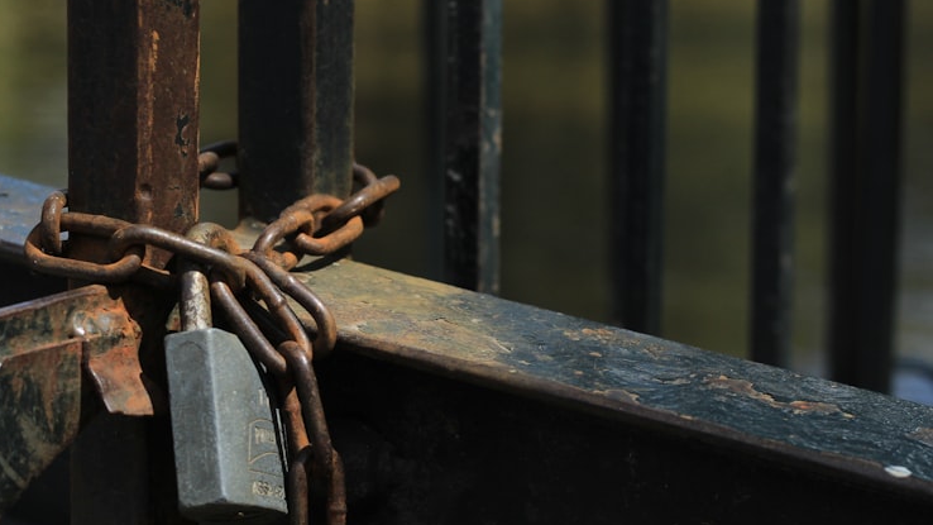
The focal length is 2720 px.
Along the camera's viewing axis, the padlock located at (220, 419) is 35.6 in out.
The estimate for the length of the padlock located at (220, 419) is 3.3 in.
